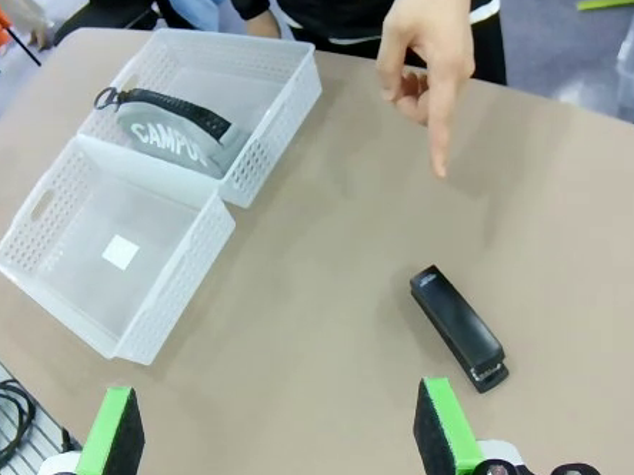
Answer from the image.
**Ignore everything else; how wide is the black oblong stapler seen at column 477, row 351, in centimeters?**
Close to 3.4 centimeters.

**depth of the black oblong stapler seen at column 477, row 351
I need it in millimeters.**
Somewhere near 384 millimeters.

